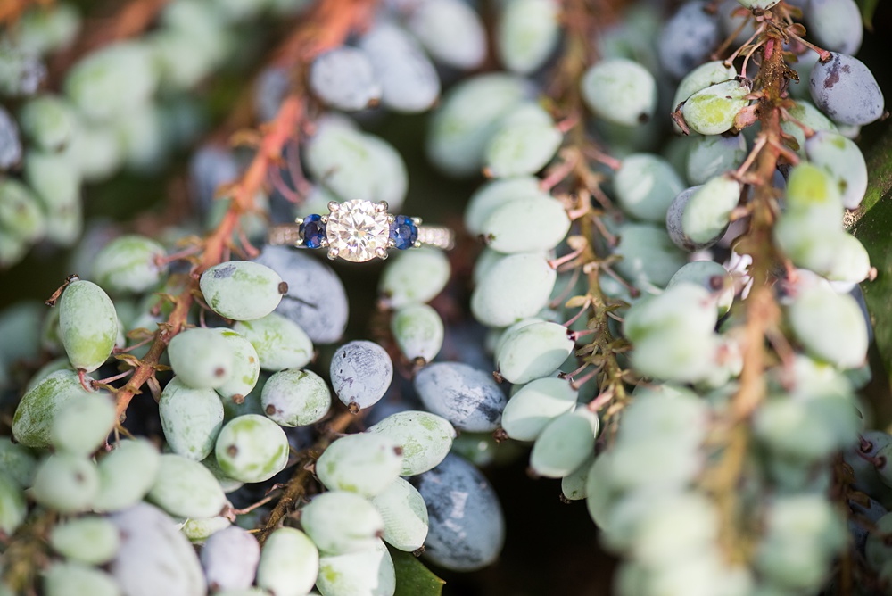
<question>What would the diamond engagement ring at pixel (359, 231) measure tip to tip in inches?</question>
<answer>0.8 inches</answer>
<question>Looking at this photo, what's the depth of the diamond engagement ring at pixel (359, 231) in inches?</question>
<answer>4.9 inches</answer>
